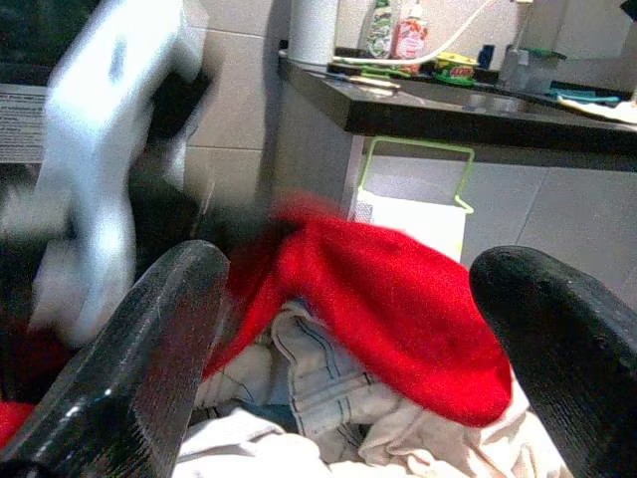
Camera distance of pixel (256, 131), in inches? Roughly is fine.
42
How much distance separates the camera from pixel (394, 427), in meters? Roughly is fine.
0.26
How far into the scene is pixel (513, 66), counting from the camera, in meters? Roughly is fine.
1.06
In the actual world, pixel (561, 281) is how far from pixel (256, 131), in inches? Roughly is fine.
42
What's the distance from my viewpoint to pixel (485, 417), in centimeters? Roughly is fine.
23
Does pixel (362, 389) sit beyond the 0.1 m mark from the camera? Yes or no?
yes
